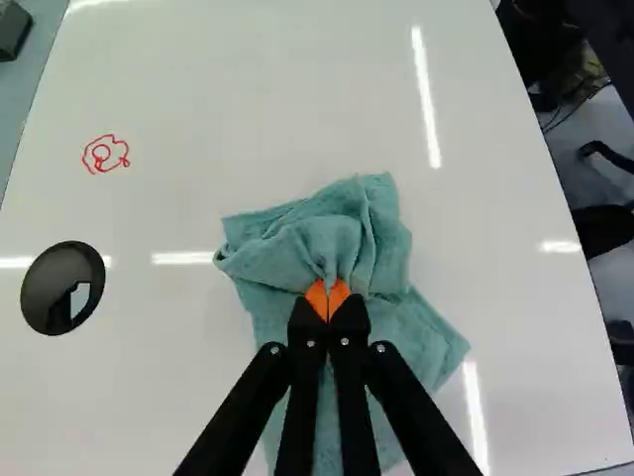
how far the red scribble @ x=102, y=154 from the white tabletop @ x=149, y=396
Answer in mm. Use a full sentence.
As the crow flies, the red scribble @ x=102, y=154 to the white tabletop @ x=149, y=396 is 255 millimetres.

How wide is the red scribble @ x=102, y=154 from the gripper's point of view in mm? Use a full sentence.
The red scribble @ x=102, y=154 has a width of 54 millimetres.

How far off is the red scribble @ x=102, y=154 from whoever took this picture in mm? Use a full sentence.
From where the picture was taken, the red scribble @ x=102, y=154 is about 253 millimetres away.

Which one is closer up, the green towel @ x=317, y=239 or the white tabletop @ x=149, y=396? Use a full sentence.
Checking the green towel @ x=317, y=239 against the white tabletop @ x=149, y=396, the one with less depth is the green towel.

